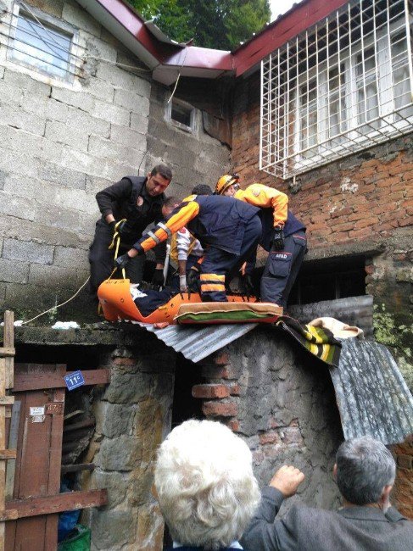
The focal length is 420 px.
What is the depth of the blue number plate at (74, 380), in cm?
377.9
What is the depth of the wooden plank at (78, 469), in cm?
382.1
